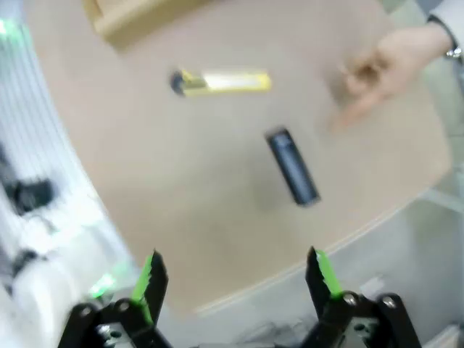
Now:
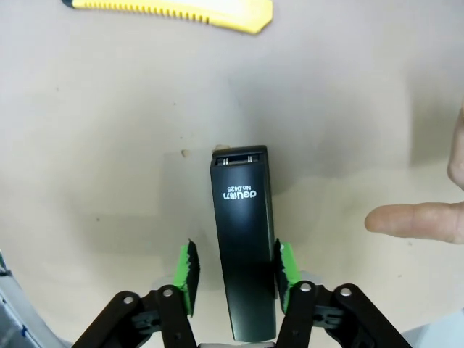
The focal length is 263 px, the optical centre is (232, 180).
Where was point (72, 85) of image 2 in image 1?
[190, 128]
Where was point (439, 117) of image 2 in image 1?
[347, 88]
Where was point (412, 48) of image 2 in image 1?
[323, 67]
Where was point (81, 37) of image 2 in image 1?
[188, 105]
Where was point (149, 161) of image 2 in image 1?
[238, 149]
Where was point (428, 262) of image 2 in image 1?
[382, 155]
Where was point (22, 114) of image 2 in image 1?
[157, 150]
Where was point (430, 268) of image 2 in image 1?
[386, 158]
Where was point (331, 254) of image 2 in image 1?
[329, 164]
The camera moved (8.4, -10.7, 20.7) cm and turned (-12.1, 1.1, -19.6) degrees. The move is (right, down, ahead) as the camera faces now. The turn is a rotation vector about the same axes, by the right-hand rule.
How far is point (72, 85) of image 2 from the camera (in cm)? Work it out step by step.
In image 1: (190, 128)
Lens distortion: too large to triangulate
Estimated depth: about 15.0 cm
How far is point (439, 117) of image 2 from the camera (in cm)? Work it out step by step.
In image 1: (347, 88)
Lens distortion: too large to triangulate
Estimated depth: about 13.8 cm
